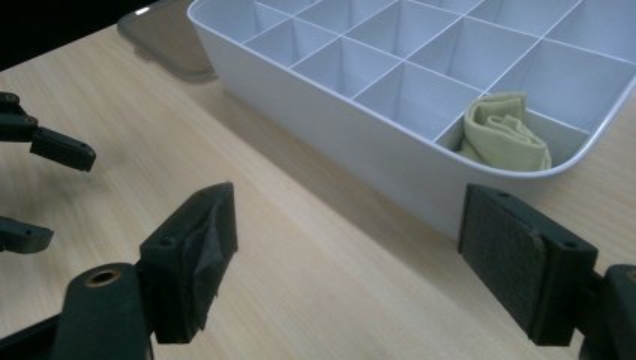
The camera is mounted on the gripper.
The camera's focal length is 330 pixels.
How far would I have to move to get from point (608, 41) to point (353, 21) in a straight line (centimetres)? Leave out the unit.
21.3
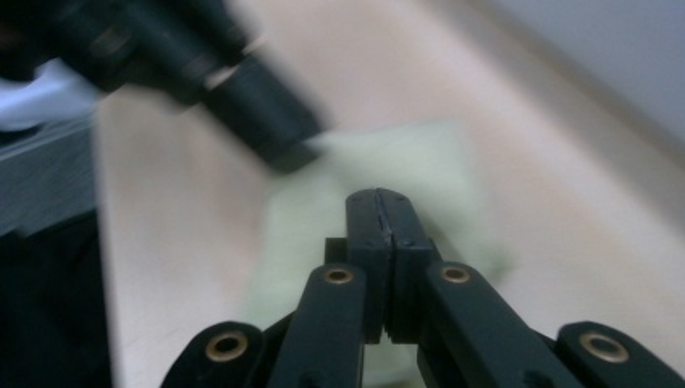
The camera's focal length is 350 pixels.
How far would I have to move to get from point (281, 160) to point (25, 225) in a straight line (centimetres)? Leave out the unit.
117.7
